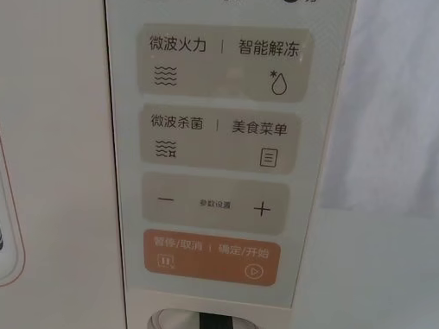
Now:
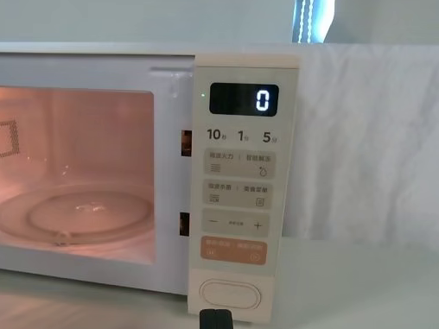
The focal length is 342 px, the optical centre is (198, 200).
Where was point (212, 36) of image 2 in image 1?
out of view
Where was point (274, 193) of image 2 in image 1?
[302, 137]
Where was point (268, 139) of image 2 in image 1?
out of view
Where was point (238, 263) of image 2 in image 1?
[219, 282]
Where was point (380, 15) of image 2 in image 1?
out of view
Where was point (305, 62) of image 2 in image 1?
out of view
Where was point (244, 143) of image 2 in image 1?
[233, 8]
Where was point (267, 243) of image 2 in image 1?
[280, 246]
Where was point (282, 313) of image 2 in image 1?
out of view
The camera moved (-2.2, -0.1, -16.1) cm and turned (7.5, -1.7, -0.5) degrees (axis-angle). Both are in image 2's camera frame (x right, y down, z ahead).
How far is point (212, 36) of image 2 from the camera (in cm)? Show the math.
Match in image 1: out of view, so can't triangulate
Estimated depth ≈ 73.6 cm
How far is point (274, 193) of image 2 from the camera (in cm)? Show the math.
Match in image 1: (302, 137)
Lens distortion: small
With the camera's turn undone = (302, 137) rotated by (-7.5, 1.7, 0.5) degrees = (312, 183)
Shift in x = 312 − 274 = 38 px
Pixels from centre = 312 − 198 = 114 px
Depth = (focal length × move right − pixels from centre × move ahead) / shift = (342 × (-2.2) − 114 × (-16.1)) / 38 = (-752.4 − (-1835.4)) / 38 = 1083 / 38 = 28.5 cm
